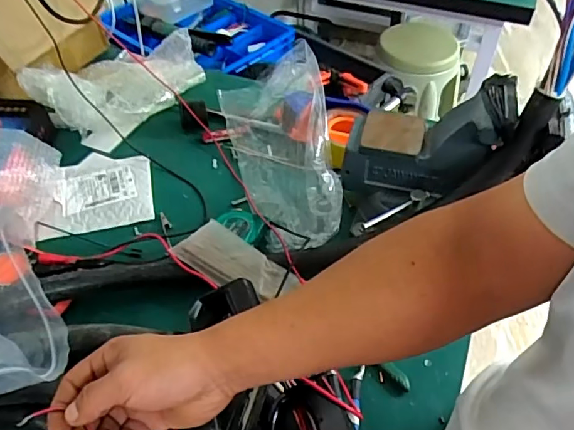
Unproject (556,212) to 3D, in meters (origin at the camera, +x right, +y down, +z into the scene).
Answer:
(0.152, -0.001, 0.273)

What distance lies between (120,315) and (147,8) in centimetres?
87.1

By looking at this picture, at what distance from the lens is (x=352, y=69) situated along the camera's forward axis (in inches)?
45.96

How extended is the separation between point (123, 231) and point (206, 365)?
0.400 metres

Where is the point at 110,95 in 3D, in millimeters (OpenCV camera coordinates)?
(-267, -177, 809)

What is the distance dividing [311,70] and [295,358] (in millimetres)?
596

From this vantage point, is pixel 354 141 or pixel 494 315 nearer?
pixel 494 315

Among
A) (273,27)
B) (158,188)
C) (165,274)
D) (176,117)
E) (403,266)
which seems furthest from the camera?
(273,27)

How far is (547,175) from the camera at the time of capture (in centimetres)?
28.4

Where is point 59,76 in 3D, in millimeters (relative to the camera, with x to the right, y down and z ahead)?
(-325, -194, 772)

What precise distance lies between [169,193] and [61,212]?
148 mm

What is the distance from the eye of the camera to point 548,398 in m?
0.260

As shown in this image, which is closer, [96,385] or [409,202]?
[96,385]

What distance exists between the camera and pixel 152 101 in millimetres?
825

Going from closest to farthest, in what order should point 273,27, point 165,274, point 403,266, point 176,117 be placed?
point 403,266, point 165,274, point 176,117, point 273,27

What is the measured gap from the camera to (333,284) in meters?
0.357

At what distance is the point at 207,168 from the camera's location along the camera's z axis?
798 mm

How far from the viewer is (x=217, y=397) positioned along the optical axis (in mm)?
367

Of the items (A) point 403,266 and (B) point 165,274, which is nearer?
(A) point 403,266

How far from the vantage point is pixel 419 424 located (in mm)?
510

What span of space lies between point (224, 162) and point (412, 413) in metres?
0.478

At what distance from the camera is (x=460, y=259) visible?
32.6 centimetres

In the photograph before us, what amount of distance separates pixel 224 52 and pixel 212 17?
0.767 ft
